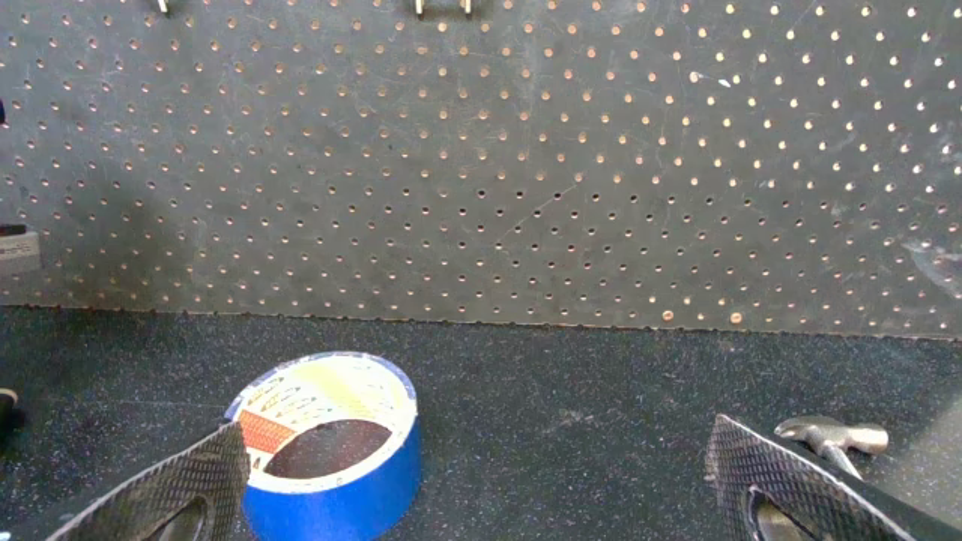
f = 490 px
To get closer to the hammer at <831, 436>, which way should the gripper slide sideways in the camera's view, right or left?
right
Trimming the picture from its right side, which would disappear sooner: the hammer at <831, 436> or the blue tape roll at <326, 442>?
the hammer
